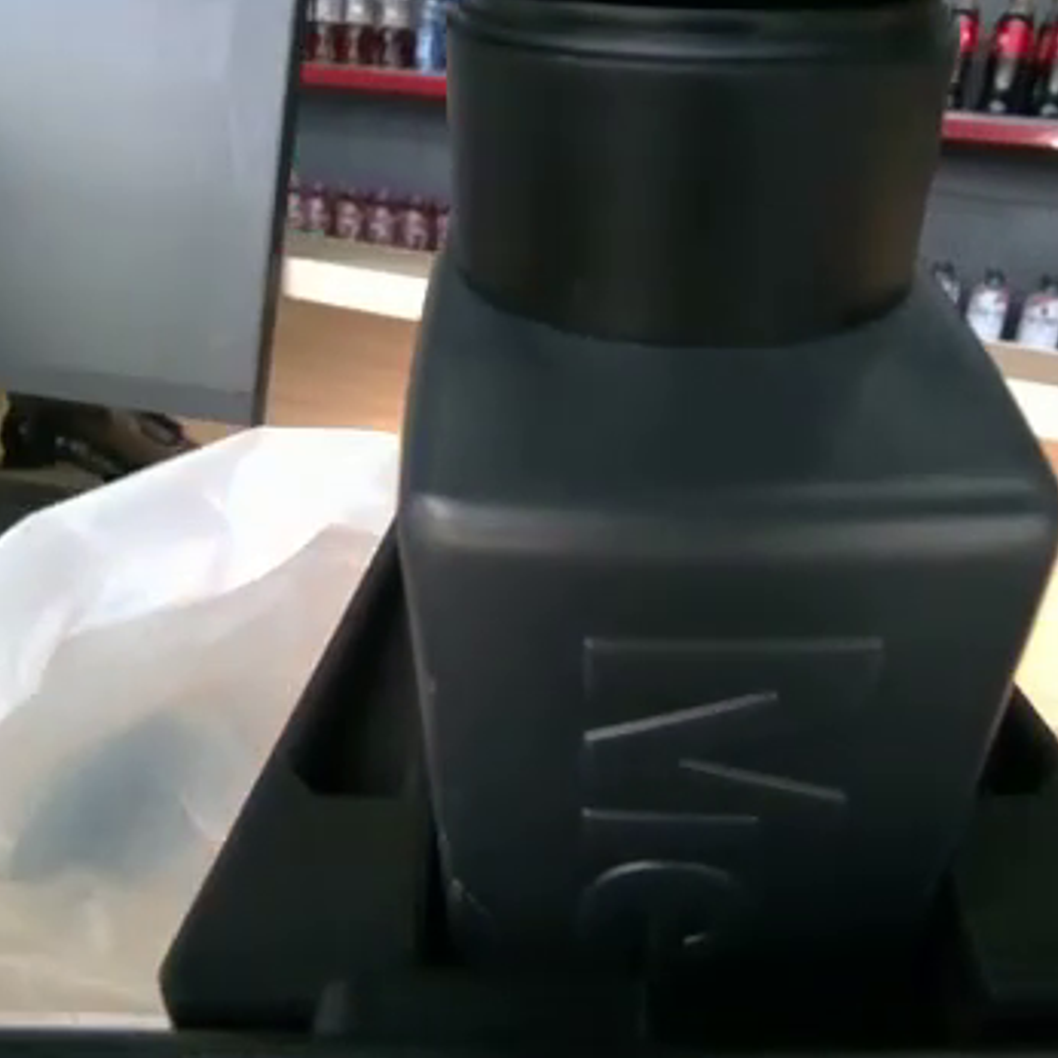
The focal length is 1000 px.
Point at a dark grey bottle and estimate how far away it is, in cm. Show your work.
Location: (735, 506)
Opposite edges: (405, 480), (1056, 480)
Size in the image = 1056 - 405 = 651 px
Physical size: about 3.6 cm
Depth = focal length * physical size / size in the image = 1000 * 3.6 / 651 = 5.5 cm
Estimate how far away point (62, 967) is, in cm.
26.3
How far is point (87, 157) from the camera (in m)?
0.462
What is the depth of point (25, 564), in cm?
18.8
